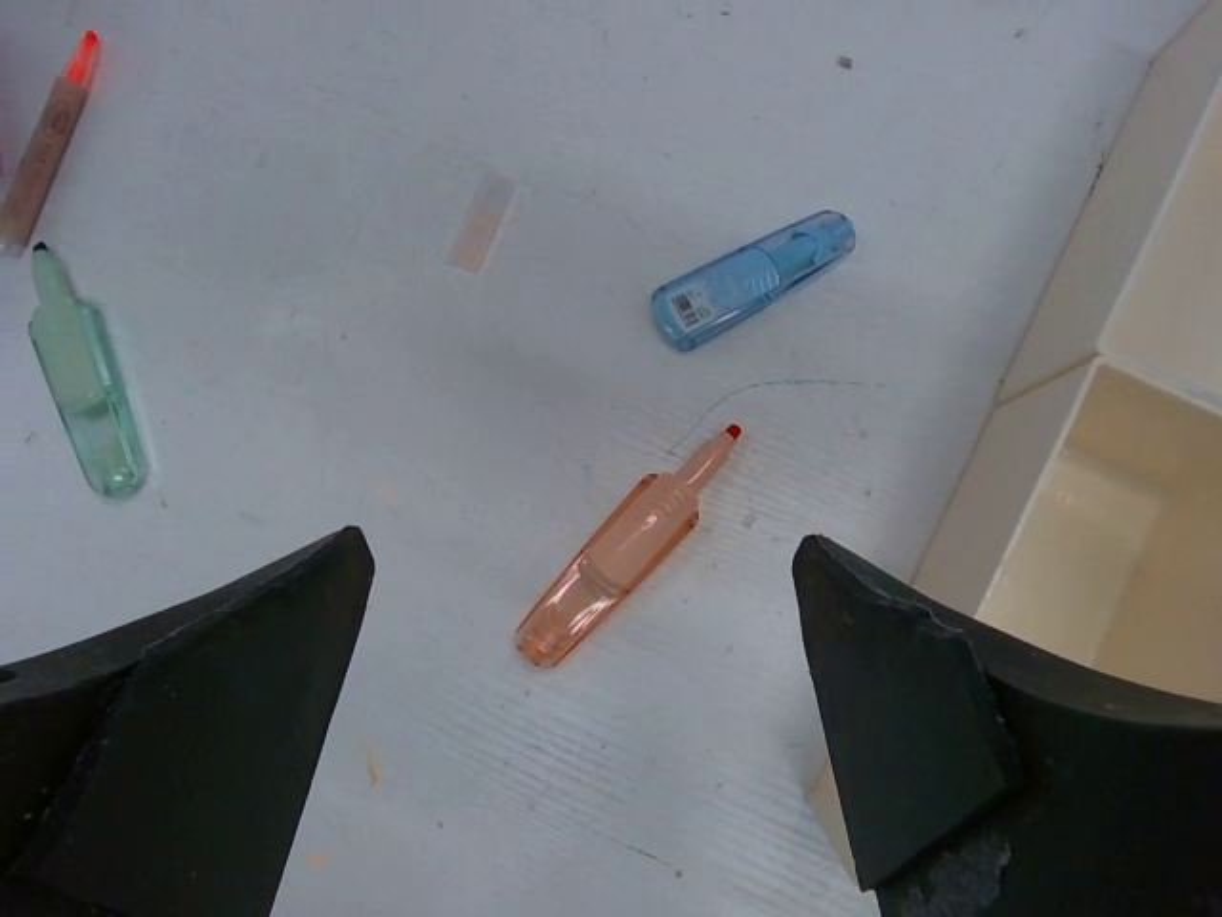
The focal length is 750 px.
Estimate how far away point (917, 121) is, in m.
0.306
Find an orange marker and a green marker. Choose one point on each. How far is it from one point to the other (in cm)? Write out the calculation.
Orange marker: at (655, 516), depth: about 27.7 cm
Green marker: at (69, 335), depth: about 30.4 cm
Offset in the image plane: about 25.0 cm
Depth offset = 30.4 - 27.7 = 2.7 cm
Distance = sqrt(offset in the image plane^2 + depth offset^2) = sqrt(25.0^2 + 2.7^2) = 25.1 cm
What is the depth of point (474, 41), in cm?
32.2
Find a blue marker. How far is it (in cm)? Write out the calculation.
Location: (701, 304)
Opposite edges: (659, 327), (849, 221)
Span in pixels = sqrt((849 - 659)^2 + (327 - 221)^2) = 218 px
Physical span: about 8.5 cm
Depth = focal length * physical span / span in pixels = 750 * 8.5 / 218 = 29.2 cm
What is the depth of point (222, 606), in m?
0.102
